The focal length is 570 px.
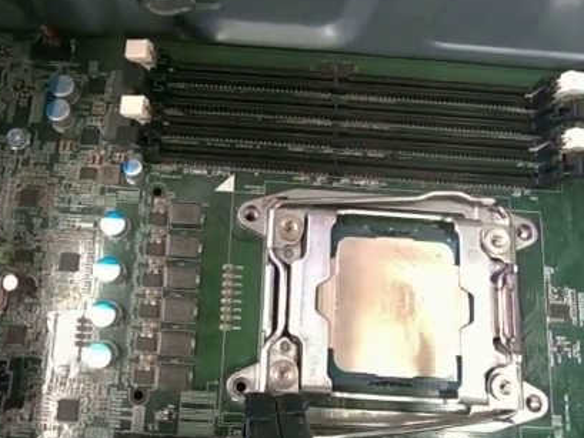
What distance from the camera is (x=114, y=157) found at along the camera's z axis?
7.43 inches

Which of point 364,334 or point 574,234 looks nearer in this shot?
point 364,334

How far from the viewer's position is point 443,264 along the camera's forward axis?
188mm

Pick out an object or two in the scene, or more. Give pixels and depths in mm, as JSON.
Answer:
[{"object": "cpu cover", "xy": [296, 281], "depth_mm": 183}]

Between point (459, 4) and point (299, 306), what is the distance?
108 millimetres

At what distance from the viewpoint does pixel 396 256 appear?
0.19 metres

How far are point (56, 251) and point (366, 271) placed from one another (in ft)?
0.33

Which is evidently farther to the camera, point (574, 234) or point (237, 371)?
point (574, 234)

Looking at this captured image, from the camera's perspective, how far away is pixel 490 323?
0.617ft

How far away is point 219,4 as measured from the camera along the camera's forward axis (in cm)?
19.0

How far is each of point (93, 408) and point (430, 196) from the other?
5.11 inches

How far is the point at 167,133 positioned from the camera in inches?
7.46

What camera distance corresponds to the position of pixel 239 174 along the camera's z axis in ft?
0.64

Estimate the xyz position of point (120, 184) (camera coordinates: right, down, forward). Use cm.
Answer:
(-5.8, -1.2, 18.7)

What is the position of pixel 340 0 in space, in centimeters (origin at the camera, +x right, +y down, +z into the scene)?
(1.6, -7.1, 18.4)

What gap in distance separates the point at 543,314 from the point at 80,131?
0.553 feet

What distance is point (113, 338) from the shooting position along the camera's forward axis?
0.581 feet
